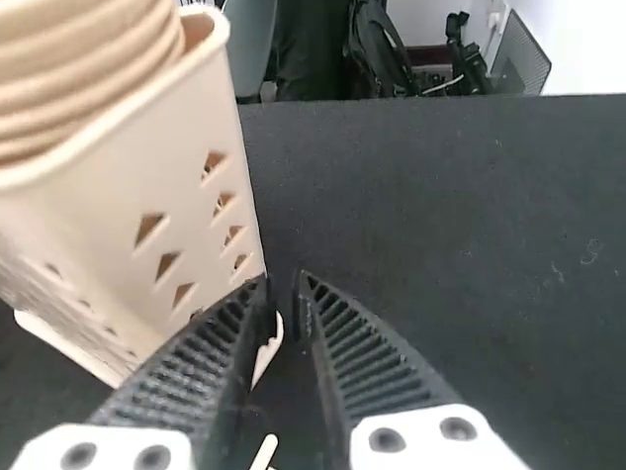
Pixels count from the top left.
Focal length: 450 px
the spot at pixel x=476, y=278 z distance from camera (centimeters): 24.7
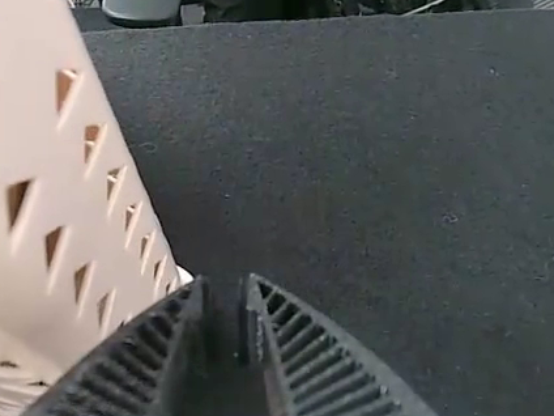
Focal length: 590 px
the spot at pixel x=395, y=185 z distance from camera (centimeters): 27.0
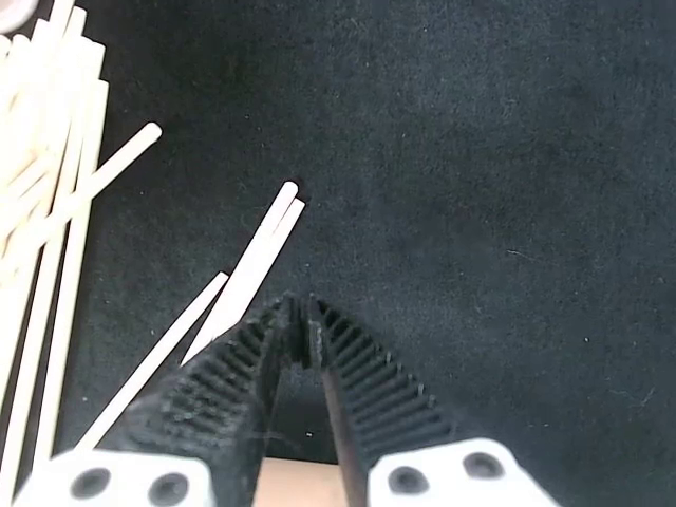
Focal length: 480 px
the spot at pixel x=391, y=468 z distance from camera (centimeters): 7.7
